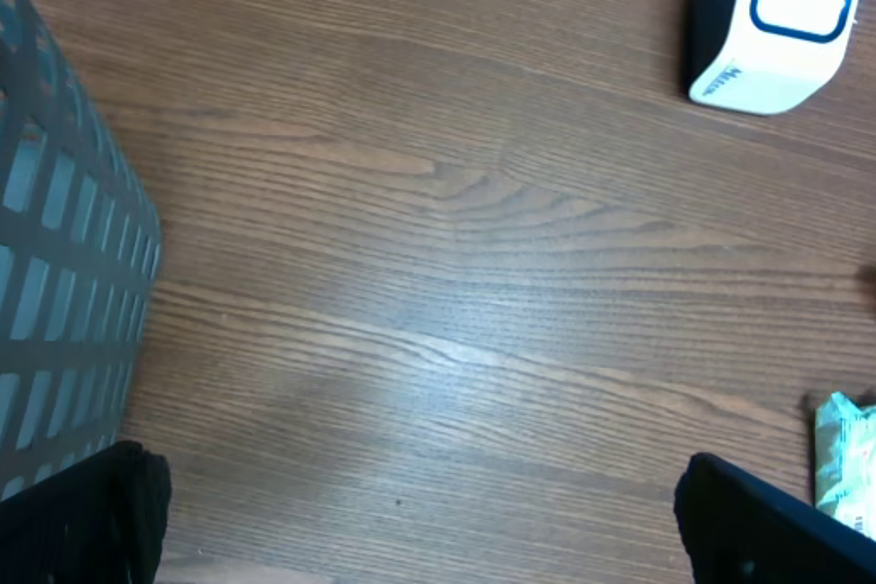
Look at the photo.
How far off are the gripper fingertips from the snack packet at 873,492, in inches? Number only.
17.4
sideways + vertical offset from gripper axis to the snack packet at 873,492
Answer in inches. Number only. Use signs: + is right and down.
(12.6, 8.9)
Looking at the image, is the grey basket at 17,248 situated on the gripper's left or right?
left
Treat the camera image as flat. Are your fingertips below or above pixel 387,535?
above
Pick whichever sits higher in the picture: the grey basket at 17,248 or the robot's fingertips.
the grey basket at 17,248
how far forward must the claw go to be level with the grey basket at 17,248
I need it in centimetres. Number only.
7.2
